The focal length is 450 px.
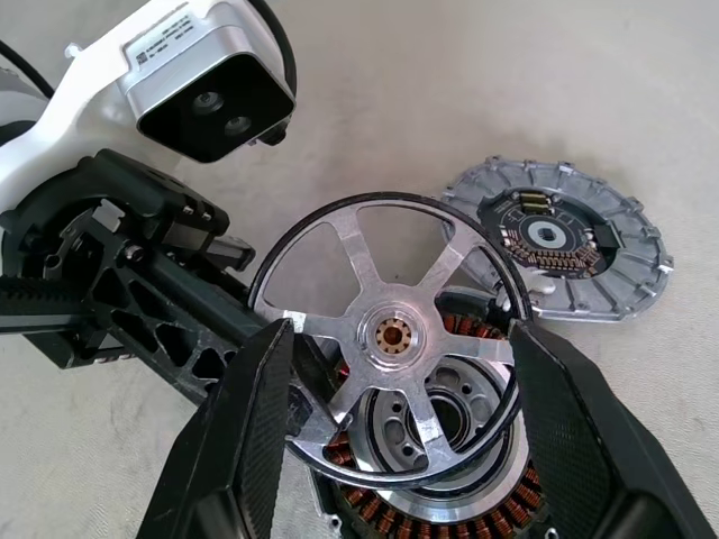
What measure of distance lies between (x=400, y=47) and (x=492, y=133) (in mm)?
91

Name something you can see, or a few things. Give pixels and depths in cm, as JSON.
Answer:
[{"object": "housing", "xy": [433, 473], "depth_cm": 11.7}, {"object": "rotor", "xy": [393, 332], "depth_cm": 11.9}, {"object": "lid", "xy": [562, 238], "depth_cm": 18.2}]

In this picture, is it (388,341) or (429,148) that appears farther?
(429,148)

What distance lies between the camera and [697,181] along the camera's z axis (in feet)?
0.677

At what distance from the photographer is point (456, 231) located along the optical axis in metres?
0.122

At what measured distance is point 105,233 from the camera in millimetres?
113

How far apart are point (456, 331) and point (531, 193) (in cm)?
7.8

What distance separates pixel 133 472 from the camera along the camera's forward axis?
173mm

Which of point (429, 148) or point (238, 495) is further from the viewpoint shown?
point (429, 148)

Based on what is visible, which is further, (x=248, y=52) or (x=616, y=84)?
(x=616, y=84)

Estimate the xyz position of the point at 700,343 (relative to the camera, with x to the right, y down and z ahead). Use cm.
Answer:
(13.5, 2.9, 16.9)

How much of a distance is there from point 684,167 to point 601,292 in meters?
0.102

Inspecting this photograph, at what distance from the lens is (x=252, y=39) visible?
4.29 inches

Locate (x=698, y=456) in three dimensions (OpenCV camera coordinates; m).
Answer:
(0.120, 0.066, 0.151)

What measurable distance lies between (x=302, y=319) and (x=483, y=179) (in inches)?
4.61

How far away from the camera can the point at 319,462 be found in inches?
4.55

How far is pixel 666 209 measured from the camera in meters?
0.200

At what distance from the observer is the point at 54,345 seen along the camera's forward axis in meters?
0.119
